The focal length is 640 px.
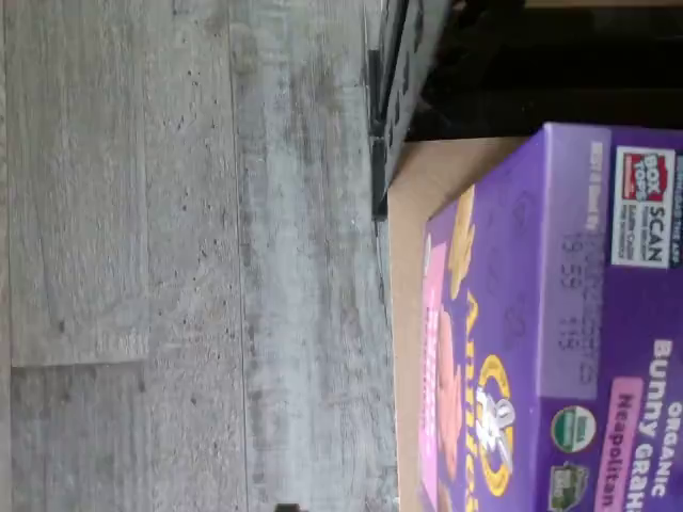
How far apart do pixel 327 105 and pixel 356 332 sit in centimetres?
14.7

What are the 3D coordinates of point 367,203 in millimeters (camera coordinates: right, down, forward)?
(11, -41, 410)

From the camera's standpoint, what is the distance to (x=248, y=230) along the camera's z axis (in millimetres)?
406

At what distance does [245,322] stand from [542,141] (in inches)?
11.59

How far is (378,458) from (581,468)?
28.2 cm

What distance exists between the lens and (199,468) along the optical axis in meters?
0.395

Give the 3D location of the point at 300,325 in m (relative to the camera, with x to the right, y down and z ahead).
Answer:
(-0.031, 0.037, 0.403)

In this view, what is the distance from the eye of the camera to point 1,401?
1.298 feet

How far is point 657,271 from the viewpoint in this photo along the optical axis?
12.8 centimetres

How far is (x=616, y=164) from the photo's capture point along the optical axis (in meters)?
0.130

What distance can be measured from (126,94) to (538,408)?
1.182ft

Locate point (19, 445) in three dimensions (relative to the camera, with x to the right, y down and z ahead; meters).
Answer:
(-0.201, 0.108, 0.394)

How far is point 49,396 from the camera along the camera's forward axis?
39.6 cm

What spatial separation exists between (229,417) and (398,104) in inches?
9.32

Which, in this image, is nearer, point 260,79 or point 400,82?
point 400,82

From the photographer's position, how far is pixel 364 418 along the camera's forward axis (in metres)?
0.400

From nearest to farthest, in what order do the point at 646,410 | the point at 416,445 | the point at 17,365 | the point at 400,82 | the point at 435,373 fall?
the point at 646,410 → the point at 400,82 → the point at 435,373 → the point at 416,445 → the point at 17,365

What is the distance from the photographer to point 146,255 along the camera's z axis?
40.4 cm

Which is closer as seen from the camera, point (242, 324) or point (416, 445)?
point (416, 445)

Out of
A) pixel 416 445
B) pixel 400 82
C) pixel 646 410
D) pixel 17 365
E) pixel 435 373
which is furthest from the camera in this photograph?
pixel 17 365

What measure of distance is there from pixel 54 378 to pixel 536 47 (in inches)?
12.97

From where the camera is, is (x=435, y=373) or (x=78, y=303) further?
(x=78, y=303)

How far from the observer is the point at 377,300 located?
40.6 centimetres
